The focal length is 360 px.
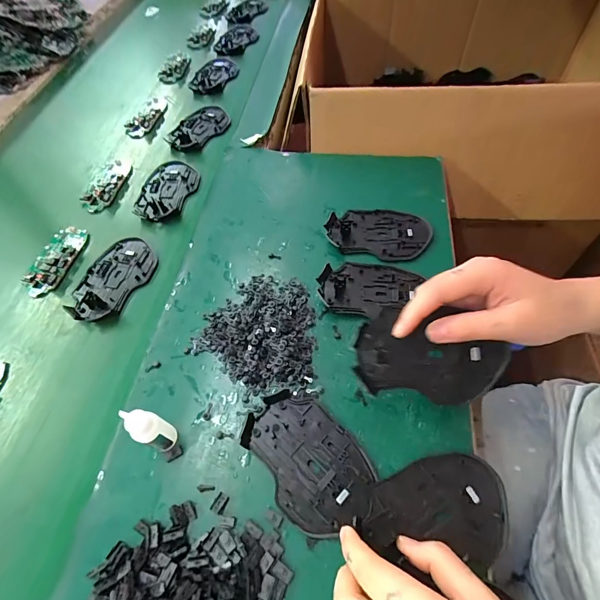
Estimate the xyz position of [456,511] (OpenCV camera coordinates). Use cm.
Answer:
(11.4, 15.4, 26.0)

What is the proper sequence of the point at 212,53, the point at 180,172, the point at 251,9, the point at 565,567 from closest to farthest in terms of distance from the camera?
1. the point at 565,567
2. the point at 180,172
3. the point at 212,53
4. the point at 251,9

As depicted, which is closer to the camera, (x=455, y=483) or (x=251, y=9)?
(x=455, y=483)

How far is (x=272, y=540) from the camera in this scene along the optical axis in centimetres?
25.9

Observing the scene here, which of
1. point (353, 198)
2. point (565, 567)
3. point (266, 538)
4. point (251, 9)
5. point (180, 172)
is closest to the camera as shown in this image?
point (266, 538)

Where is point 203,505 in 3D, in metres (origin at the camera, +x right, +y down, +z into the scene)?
(-0.074, 0.157, 0.273)

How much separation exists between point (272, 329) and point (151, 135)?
16.81 inches

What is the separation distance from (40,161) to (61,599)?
23.53 inches

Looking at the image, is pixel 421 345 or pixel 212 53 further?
pixel 212 53

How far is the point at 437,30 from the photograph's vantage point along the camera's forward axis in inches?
32.09

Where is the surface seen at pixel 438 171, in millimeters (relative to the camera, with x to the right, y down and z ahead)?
(177, -165, 459)

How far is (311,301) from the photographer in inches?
14.43

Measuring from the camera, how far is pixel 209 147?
533 millimetres

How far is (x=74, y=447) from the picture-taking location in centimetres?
31.5

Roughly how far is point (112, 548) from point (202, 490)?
7.1cm

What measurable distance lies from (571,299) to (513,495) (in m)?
0.213

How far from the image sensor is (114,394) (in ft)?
1.103

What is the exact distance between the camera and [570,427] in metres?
0.367

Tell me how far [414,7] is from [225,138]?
0.516m

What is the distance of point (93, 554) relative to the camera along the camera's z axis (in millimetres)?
263

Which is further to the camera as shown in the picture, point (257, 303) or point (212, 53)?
point (212, 53)

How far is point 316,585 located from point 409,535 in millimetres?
72

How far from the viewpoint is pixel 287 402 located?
1.009 feet
